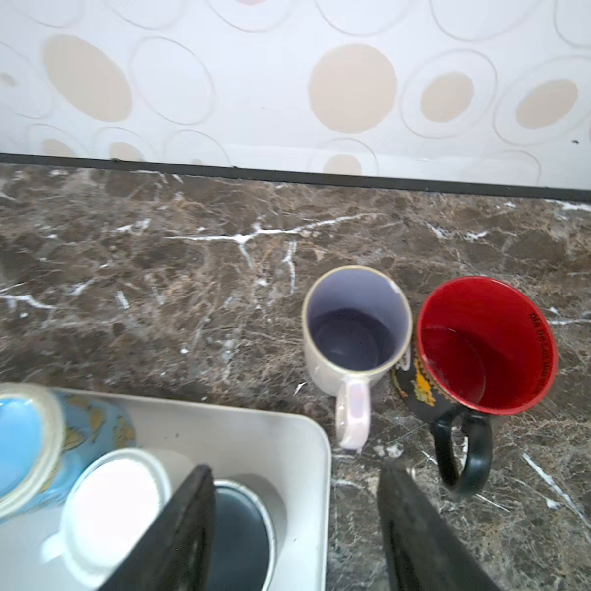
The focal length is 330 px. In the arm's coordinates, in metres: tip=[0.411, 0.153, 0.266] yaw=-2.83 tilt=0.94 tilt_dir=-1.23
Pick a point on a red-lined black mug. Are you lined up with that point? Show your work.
Red-lined black mug: at (485, 343)
Spot straight below the gripper: (307, 475)
Offset right in the image ≈ 0.182 m
Offset up in the image ≈ 0.108 m
Image right, in the arm's axes = (cos(yaw), sin(yaw)) = (cos(-2.83), sin(-2.83)) = (-0.952, -0.307)
Image up, in the arm's axes = (-sin(yaw), cos(yaw)) = (0.307, -0.952)
Move = offset right · image right + offset up · image up = 0.182 · (-0.952, -0.307) + 0.108 · (0.307, -0.952) = (-0.140, -0.159) m
Target = tip + move = (0.411, 0.153) + (-0.140, -0.159) = (0.271, -0.006) m
Length of the move = √((-0.140)² + (-0.159)²) = 0.212 m
Lined up (within 0.02 m)? 0.212 ≥ 0.02, so no
